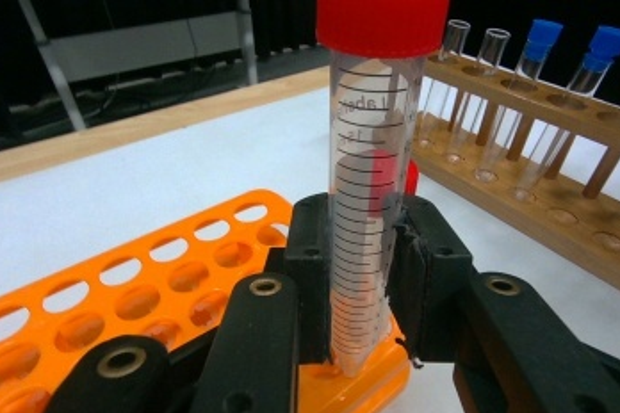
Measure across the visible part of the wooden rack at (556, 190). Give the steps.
True size ≈ 9.1 cm
Opposite edges: (540, 241), (588, 99)
Size in pixels = √((588 - 540)² + (241 - 99)²) = 150 px
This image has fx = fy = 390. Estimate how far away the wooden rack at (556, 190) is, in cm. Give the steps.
Depth = focal length · true size / size in pixels = 390 · 9.1 / 150 = 23.7 cm
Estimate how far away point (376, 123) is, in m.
0.061
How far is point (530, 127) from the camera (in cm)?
28.8
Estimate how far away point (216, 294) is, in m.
0.164
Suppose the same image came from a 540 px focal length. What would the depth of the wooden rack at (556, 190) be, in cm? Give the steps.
Depth = focal length · true size / size in pixels = 540 · 9.1 / 150 = 32.8 cm
